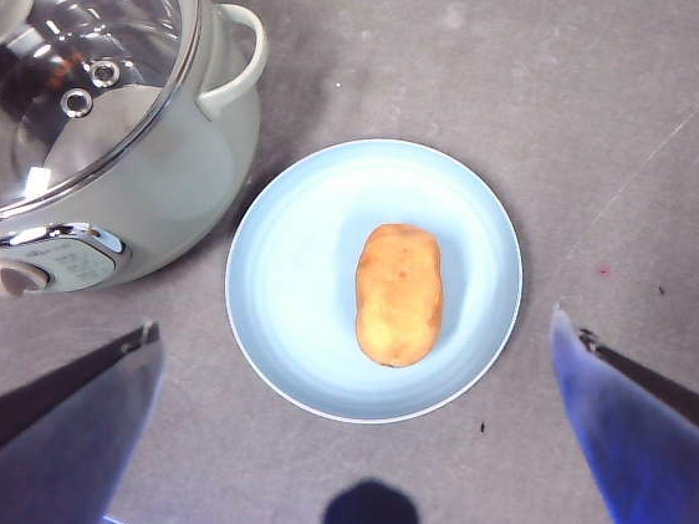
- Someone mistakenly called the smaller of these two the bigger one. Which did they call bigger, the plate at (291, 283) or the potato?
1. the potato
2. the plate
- 1
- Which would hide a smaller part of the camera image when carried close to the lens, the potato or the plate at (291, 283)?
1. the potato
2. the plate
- 1
